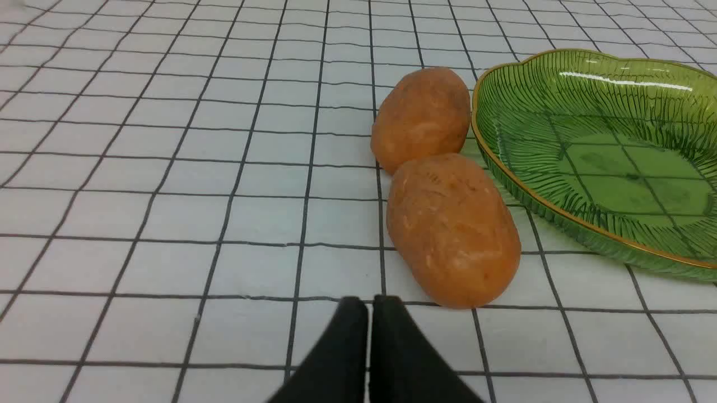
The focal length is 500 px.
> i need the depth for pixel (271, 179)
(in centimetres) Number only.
34.0
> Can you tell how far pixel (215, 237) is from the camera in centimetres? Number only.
29.8
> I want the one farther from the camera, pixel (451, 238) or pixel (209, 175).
pixel (209, 175)
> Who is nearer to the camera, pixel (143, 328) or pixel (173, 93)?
pixel (143, 328)
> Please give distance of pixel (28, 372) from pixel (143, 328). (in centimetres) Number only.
5.1
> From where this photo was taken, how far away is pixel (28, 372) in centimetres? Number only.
22.9
